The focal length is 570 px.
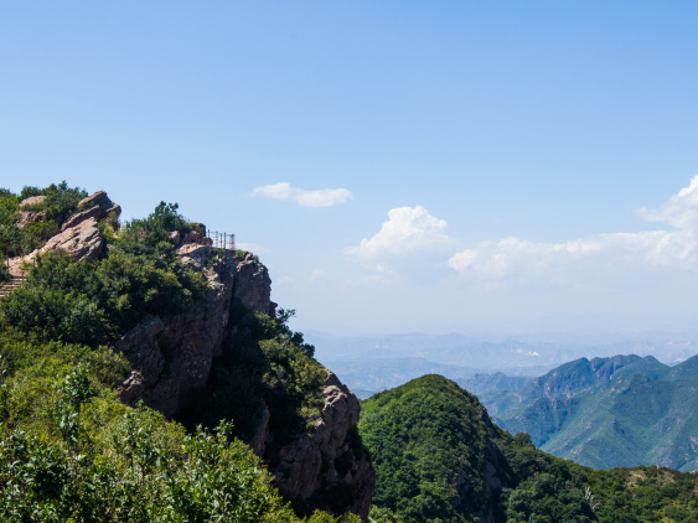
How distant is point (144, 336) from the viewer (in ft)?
112

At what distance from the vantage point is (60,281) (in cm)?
3462

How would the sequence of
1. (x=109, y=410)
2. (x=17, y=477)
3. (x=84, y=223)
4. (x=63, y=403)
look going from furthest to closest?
(x=84, y=223)
(x=109, y=410)
(x=63, y=403)
(x=17, y=477)

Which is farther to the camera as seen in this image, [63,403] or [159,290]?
[159,290]

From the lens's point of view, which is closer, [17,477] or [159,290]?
[17,477]

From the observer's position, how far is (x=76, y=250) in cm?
3952

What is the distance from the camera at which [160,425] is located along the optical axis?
71.7ft

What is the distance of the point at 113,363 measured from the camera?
97.7 ft

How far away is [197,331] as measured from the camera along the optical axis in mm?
38695

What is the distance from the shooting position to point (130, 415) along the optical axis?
1857cm

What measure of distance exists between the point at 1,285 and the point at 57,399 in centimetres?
2142

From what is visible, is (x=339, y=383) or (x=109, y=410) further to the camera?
(x=339, y=383)

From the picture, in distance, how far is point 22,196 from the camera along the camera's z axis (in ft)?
165

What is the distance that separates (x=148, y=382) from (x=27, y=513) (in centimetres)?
2243

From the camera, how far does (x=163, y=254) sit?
42.3 metres

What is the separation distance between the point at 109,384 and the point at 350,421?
1956 cm

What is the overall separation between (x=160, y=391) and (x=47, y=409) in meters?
17.4

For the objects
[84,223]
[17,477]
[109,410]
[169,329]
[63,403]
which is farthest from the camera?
[84,223]

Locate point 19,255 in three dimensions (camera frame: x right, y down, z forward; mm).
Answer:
(-23314, -269, 40347)

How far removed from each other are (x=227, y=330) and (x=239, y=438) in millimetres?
12337

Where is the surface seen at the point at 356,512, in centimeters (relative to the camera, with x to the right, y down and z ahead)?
(50, 1838, 4052)

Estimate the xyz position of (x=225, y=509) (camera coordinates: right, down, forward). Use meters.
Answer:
(-2.66, 5.33, 11.84)

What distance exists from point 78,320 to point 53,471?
2146 cm
